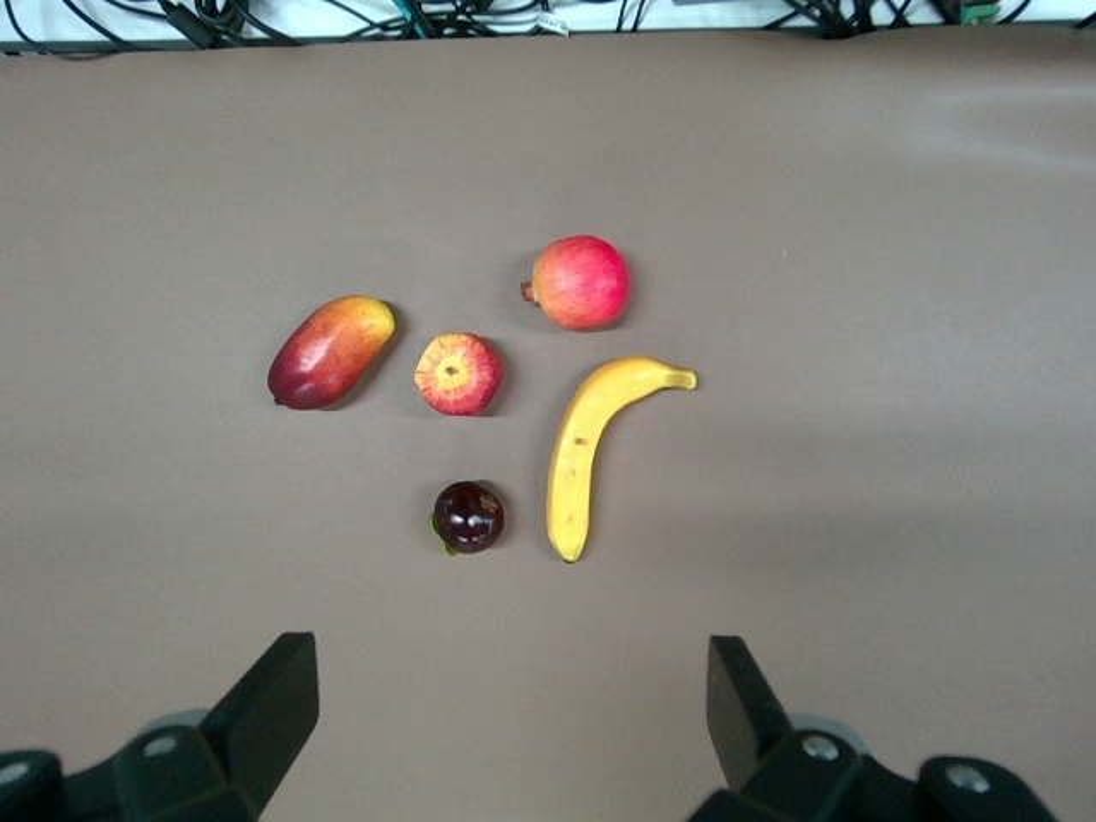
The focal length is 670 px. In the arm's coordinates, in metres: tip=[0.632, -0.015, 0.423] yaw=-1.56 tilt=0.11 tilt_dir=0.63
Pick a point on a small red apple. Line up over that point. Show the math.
Small red apple: at (458, 372)
Spot straight below the gripper: (572, 494)
Offset right in the picture ≈ -0.088 m
Offset up in the picture ≈ 0.101 m
Picture right, in the arm's axes = (cos(yaw), sin(yaw)) = (cos(-1.56), sin(-1.56)) = (0.011, -1.000)
Picture up, in the arm's axes = (-sin(yaw), cos(yaw)) = (1.000, 0.011)
Move = offset right × picture right + offset up × picture up = -0.088 × (0.011, -1.000) + 0.101 × (1.000, 0.011) = (0.100, 0.089) m
New position = tip + move = (0.632, -0.015) + (0.100, 0.089) = (0.732, 0.074) m
Distance to move = √(0.100² + 0.089²) = 0.134 m
Lined up before moving (within 0.02 m)? 0.134 ≥ 0.02, so no
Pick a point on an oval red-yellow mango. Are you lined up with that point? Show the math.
Oval red-yellow mango: at (329, 351)
Spot straight below the gripper: (572, 494)
Offset right in the picture ≈ -0.196 m
Offset up in the picture ≈ 0.120 m
Picture right, in the arm's axes = (cos(yaw), sin(yaw)) = (cos(-1.56), sin(-1.56)) = (0.011, -1.000)
Picture up, in the arm's axes = (-sin(yaw), cos(yaw)) = (1.000, 0.011)
Move = offset right × picture right + offset up × picture up = -0.196 × (0.011, -1.000) + 0.120 × (1.000, 0.011) = (0.118, 0.197) m
New position = tip + move = (0.632, -0.015) + (0.118, 0.197) = (0.750, 0.182) m
Distance to move = √(0.118² + 0.197²) = 0.230 m
Lined up (within 0.02 m)? 0.230 ≥ 0.02, so no
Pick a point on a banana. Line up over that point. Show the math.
Banana: at (625, 381)
Spot straight below the gripper: (572, 494)
Offset right in the picture ≈ 0.045 m
Offset up in the picture ≈ 0.093 m
Picture right, in the arm's axes = (cos(yaw), sin(yaw)) = (cos(-1.56), sin(-1.56)) = (0.011, -1.000)
Picture up, in the arm's axes = (-sin(yaw), cos(yaw)) = (1.000, 0.011)
Move = offset right × picture right + offset up × picture up = 0.045 × (0.011, -1.000) + 0.093 × (1.000, 0.011) = (0.093, -0.044) m
New position = tip + move = (0.632, -0.015) + (0.093, -0.044) = (0.725, -0.059) m
Distance to move = √(0.093² + (-0.044)²) = 0.103 m
Lined up before moving (within 0.02 m)? 0.103 ≥ 0.02, so no
